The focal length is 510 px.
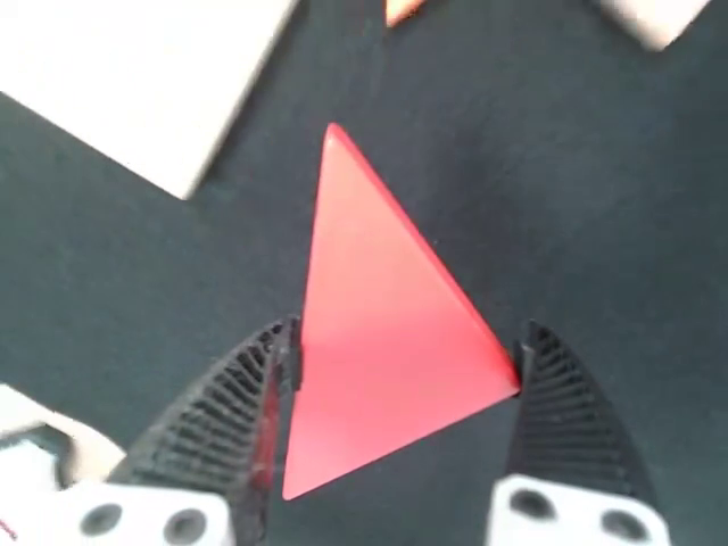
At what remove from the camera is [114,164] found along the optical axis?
14.4 centimetres

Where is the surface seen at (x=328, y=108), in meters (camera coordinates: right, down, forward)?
(-0.013, -0.044, 0.138)

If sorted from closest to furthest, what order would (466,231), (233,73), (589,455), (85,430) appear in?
1. (589,455)
2. (233,73)
3. (466,231)
4. (85,430)

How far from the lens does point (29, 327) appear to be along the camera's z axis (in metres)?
0.166

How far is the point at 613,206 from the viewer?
0.152 metres

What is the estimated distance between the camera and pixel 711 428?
19.0cm

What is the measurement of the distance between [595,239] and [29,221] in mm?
169

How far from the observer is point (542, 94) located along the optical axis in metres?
0.137

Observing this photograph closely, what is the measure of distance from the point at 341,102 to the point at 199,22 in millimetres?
39

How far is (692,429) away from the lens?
19.0 centimetres

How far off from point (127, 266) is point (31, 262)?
0.029m

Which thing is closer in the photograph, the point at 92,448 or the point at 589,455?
the point at 589,455

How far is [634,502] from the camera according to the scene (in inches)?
2.98

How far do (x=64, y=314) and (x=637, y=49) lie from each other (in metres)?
0.184

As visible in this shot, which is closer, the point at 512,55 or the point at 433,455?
the point at 512,55

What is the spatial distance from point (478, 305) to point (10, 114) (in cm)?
14.5

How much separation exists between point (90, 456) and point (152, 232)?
96 millimetres

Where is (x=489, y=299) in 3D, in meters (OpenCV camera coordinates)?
(0.037, 0.008, 0.165)

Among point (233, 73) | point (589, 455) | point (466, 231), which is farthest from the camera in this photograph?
point (466, 231)

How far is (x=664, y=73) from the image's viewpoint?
0.136 metres

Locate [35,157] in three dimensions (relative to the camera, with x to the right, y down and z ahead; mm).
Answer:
(-94, -32, 143)

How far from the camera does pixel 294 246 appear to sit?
15.6 centimetres

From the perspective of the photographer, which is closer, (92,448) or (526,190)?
(526,190)
